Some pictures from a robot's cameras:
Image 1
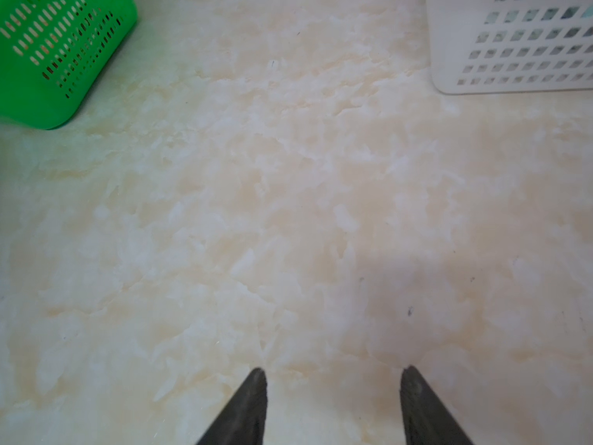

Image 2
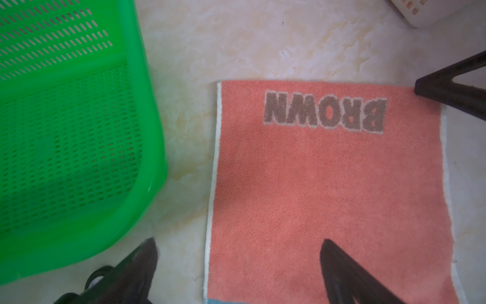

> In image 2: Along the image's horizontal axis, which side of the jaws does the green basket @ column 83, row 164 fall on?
left
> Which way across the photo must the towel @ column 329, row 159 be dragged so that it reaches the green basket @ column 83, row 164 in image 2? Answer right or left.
left
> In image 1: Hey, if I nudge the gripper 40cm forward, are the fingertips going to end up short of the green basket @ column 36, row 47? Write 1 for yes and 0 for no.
0
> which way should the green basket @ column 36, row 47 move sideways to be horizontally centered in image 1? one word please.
right
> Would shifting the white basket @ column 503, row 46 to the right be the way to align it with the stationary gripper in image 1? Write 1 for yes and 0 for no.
0
